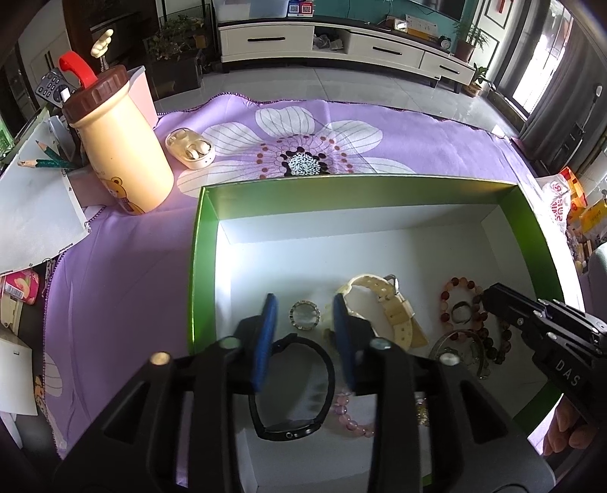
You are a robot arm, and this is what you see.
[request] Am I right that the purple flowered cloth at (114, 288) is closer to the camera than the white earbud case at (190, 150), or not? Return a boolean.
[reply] True
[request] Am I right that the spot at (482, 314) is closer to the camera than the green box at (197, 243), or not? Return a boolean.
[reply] False
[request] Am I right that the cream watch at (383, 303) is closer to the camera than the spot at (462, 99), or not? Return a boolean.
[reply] True
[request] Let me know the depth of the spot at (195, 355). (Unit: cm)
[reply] Close to 7.9 cm.
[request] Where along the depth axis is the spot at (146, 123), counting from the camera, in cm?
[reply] 15.2 cm from the camera.
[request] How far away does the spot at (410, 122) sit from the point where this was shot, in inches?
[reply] Roughly 11.7 in from the viewpoint.
